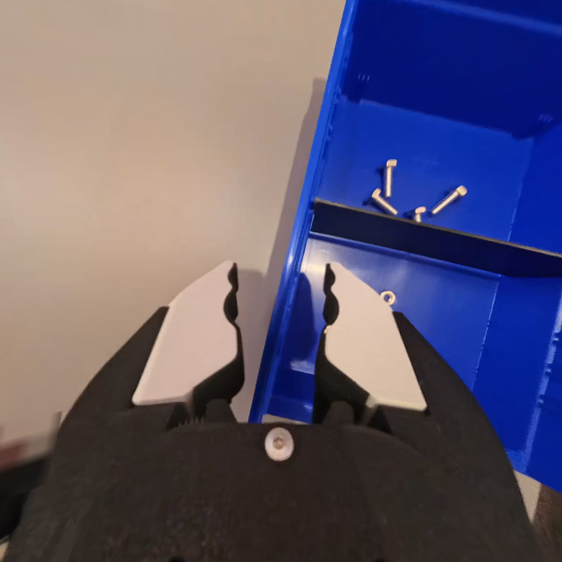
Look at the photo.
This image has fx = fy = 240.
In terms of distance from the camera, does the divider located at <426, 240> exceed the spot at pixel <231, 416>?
yes

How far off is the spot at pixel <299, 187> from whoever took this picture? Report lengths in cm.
22.3 cm

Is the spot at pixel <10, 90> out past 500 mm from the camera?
no

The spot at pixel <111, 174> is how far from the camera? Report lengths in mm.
222 mm

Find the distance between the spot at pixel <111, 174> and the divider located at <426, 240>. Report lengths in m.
0.276 m

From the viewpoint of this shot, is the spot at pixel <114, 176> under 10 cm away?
no

